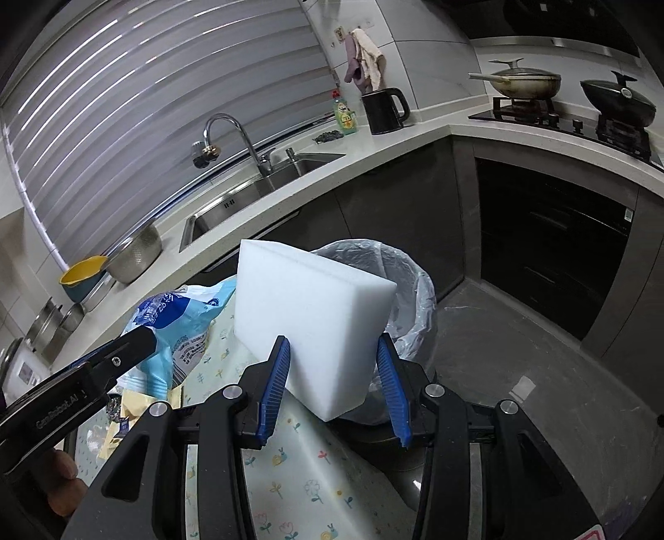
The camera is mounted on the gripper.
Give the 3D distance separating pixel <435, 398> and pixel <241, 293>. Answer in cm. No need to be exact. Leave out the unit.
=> 13
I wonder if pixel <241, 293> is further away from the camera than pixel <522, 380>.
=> no
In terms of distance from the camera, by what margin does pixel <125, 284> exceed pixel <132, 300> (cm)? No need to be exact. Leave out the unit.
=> 15
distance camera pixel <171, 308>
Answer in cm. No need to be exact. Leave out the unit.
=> 15
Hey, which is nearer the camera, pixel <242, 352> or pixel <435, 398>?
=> pixel <435, 398>
